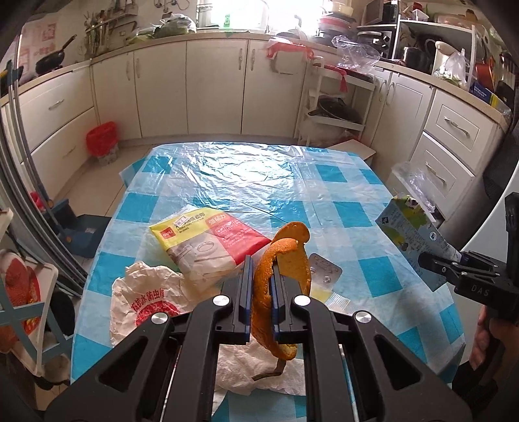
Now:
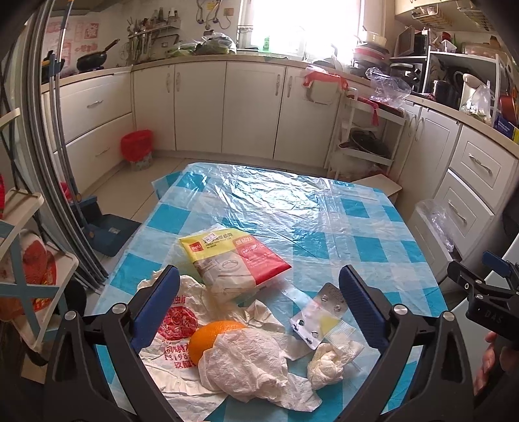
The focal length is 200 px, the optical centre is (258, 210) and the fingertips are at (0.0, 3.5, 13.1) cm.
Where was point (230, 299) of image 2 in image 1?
[211, 285]
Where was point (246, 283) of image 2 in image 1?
[225, 265]
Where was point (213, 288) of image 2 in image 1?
[191, 275]
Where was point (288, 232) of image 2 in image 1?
[264, 205]
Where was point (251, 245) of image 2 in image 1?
[226, 223]
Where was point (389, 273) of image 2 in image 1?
[375, 237]
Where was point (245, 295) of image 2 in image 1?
[226, 278]
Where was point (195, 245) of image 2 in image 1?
[167, 231]
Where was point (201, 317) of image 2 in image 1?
[184, 309]
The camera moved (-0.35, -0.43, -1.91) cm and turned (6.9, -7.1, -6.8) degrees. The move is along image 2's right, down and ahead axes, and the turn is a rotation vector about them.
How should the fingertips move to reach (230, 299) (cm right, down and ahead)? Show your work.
Same point in image 1: (211, 285)
Lens distortion: small
With the camera's turn undone = (211, 285) rotated by (-6.9, 7.1, 6.8) degrees = (225, 307)
Disparity in y = 307 − 299 = 8 px, too small to triangulate
Depth by eye ≈ 19.2 cm
Right of the camera ≈ -2.9 cm
Down from the camera ≈ 9.2 cm
From the fingertips = (right, down, depth) − fingertips = (-2.9, 9.2, 19.2) − (0.0, 3.5, 13.1) = (-2.9, 5.7, 6.1) cm
Between the fingers? no
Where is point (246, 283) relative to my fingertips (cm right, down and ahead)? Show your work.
Same point in image 1: (225, 265)
Lens distortion: small
With the camera's turn undone = (225, 265) rotated by (-6.9, 7.1, 6.8) degrees = (241, 288)
Disparity in x = 241 − 246 = -5 px, too small to triangulate
Depth by eye ≈ 20.6 cm
Right of the camera ≈ -1.3 cm
Down from the camera ≈ 7.9 cm
From the fingertips = (right, down, depth) − fingertips = (-1.3, 7.9, 20.6) − (0.0, 3.5, 13.1) = (-1.3, 4.4, 7.5) cm
Between the fingers? no
